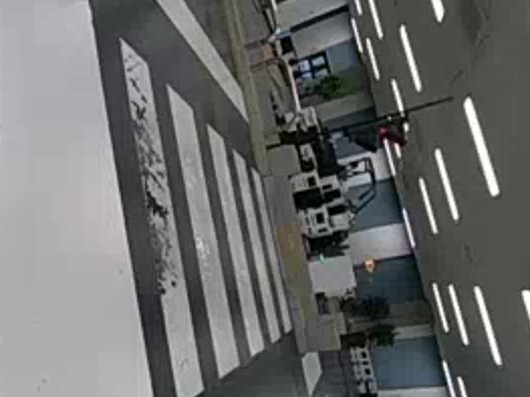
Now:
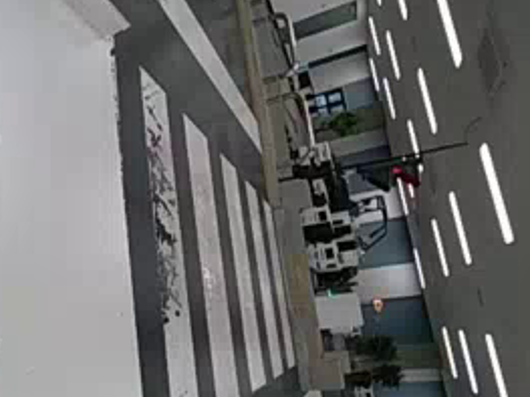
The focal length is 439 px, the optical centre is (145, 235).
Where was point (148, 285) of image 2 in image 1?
[145, 262]
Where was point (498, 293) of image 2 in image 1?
[486, 246]
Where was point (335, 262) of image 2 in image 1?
[326, 227]
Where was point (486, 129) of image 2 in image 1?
[469, 83]
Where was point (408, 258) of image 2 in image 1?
[397, 219]
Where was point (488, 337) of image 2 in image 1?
[477, 290]
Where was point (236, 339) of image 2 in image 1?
[233, 307]
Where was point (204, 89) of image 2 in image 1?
[186, 59]
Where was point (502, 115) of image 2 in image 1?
[486, 68]
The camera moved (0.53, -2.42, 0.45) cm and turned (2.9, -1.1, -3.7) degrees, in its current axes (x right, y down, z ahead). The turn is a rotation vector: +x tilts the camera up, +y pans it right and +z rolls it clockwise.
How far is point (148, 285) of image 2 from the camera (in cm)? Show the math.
In image 1: (145, 262)
Lens distortion: small
Corrected for the turn = (145, 262) rotated by (-2.9, 1.1, 3.7) degrees = (151, 285)
Shift in x = 151 - 148 = 3 px, too small to triangulate
Depth ≈ 236.7 cm
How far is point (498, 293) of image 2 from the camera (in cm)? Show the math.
In image 1: (486, 246)
Lens distortion: small
Corrected for the turn = (486, 246) rotated by (-2.9, 1.1, 3.7) degrees = (499, 291)
Shift in y = 291 - 293 = -2 px, too small to triangulate
Depth ≈ 603.8 cm
